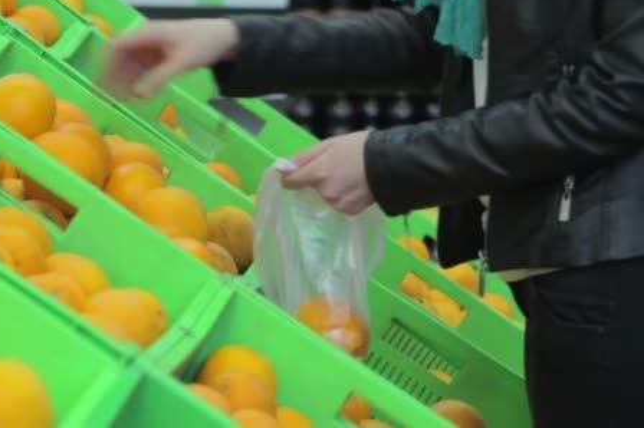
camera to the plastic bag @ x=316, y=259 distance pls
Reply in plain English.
In camera coordinates, the plastic bag @ x=316, y=259 has a depth of 8.0 ft.
